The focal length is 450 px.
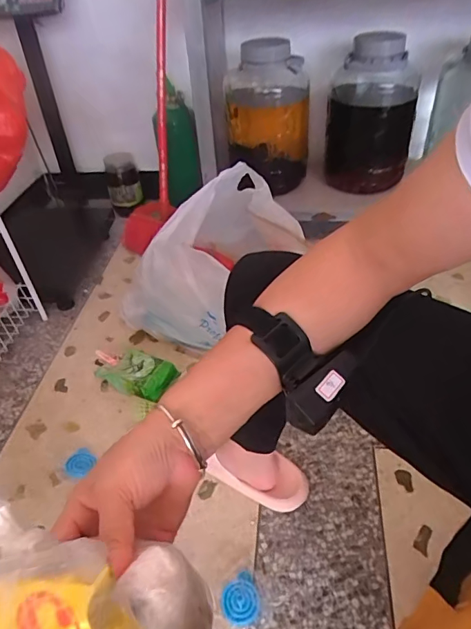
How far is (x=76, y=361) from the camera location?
3.396 ft

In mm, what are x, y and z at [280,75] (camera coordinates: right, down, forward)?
(125, -661, 1241)

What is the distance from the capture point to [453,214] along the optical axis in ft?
1.016

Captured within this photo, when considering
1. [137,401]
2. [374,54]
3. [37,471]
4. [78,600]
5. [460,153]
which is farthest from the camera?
[374,54]

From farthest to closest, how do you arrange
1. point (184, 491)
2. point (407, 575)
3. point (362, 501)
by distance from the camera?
point (362, 501) → point (407, 575) → point (184, 491)

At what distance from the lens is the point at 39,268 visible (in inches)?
48.68

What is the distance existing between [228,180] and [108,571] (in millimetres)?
904

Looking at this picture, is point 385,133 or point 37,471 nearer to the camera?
point 37,471

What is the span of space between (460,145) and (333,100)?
109.1cm

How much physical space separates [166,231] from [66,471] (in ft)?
1.710

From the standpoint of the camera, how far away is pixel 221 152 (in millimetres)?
1460

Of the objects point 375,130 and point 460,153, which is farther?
point 375,130

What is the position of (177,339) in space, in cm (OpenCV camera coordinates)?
(-13.1, 5.6, 101.5)

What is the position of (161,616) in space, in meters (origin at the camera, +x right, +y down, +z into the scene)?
(-0.038, 0.153, 0.227)

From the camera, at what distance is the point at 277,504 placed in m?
0.729

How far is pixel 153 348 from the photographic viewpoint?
1.053 m

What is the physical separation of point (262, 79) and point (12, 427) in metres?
1.085

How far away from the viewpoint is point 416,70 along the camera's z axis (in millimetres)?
1137

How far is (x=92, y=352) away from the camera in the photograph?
1039 mm

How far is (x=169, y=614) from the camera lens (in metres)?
0.229

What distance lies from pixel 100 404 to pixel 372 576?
59.4 centimetres

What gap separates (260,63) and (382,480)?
1071 millimetres
